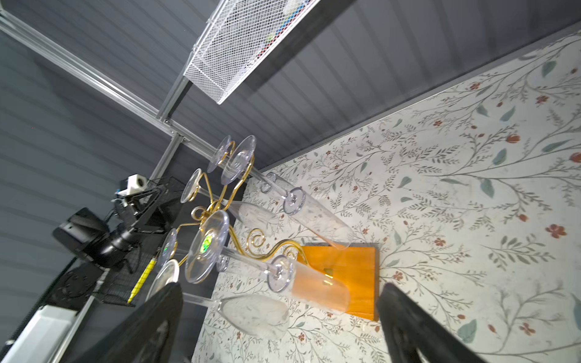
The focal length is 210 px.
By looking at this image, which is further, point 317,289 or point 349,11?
point 349,11

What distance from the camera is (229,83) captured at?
0.485 meters

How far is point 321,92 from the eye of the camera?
607 millimetres

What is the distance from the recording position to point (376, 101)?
0.602m

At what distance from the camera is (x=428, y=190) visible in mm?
421

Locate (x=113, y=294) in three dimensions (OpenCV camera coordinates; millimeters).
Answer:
(-550, 329, 617)

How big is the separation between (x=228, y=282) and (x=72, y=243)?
0.494 m

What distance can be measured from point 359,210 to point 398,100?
1.045ft

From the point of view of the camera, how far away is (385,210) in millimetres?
466

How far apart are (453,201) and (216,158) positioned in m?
0.430

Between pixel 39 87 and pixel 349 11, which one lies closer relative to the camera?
pixel 349 11

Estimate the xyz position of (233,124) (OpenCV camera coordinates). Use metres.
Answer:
(-0.230, -0.212, 0.802)

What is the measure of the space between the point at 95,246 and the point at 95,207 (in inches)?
13.92

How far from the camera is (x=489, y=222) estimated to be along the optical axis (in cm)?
33.8

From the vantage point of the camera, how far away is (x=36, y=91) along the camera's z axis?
0.602 m

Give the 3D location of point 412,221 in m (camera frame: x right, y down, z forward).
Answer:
(0.237, 0.072, 0.416)

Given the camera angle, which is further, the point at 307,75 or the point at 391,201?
the point at 307,75

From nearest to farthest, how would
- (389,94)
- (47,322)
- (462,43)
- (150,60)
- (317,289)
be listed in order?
(317,289) → (47,322) → (462,43) → (389,94) → (150,60)

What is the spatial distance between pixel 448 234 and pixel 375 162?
0.223 metres

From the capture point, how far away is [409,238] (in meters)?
0.405

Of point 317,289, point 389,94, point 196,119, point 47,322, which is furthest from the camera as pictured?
point 196,119

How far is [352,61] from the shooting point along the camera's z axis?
517 mm

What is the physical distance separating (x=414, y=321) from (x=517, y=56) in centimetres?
59.0
